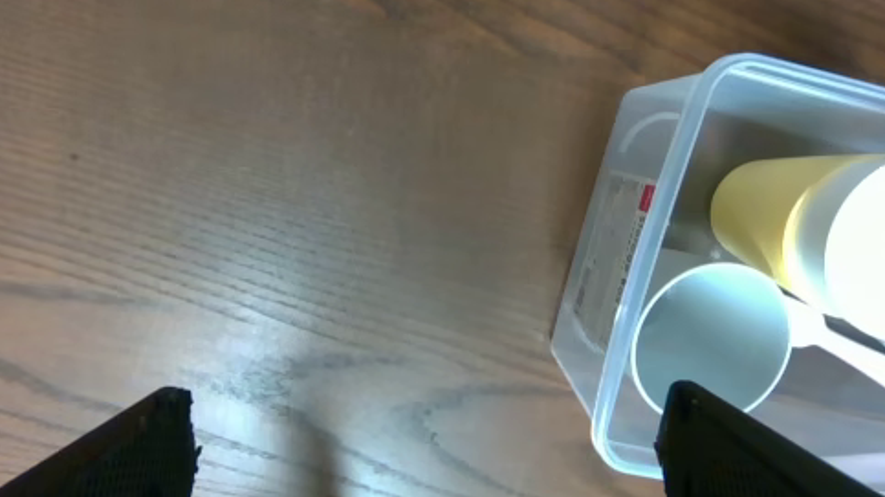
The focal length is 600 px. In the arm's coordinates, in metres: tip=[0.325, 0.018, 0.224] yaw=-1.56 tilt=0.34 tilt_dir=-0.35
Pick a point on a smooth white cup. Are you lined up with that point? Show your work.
Smooth white cup: pixel (710, 342)
Going straight down, the gripper lands at: (361, 206)
Offset right in the image ≈ 0.172 m
Offset up in the image ≈ -0.063 m
Image right, in the arm's axes = (cos(yaw), sin(yaw)) = (cos(-1.56), sin(-1.56)) = (0.011, -1.000)
Image up, in the arm's axes = (-sin(yaw), cos(yaw)) = (1.000, 0.011)
Move = offset right × image right + offset up × image up = 0.172 × (0.011, -1.000) + (-0.063) × (1.000, 0.011) = (-0.061, -0.173) m
Target = tip + move = (0.325, 0.018) + (-0.061, -0.173) = (0.264, -0.155) m
Length of the move = √((-0.061)² + (-0.173)²) = 0.183 m
Lined up (within 0.02 m)? 0.183 ≥ 0.02, so no
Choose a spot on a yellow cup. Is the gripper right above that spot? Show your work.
Yellow cup: pixel (766, 191)
Going straight down, the gripper lands at: (361, 206)
Offset right in the image ≈ 0.196 m
Offset up in the image ≈ 0.014 m
Image right, in the arm's axes = (cos(yaw), sin(yaw)) = (cos(-1.56), sin(-1.56)) = (0.011, -1.000)
Image up, in the arm's axes = (-sin(yaw), cos(yaw)) = (1.000, 0.011)
Move = offset right × image right + offset up × image up = 0.196 × (0.011, -1.000) + 0.014 × (1.000, 0.011) = (0.016, -0.196) m
Target = tip + move = (0.325, 0.018) + (0.016, -0.196) = (0.341, -0.178) m
Length of the move = √(0.016² + (-0.196)²) = 0.197 m
Lined up (within 0.02 m)? 0.197 ≥ 0.02, so no
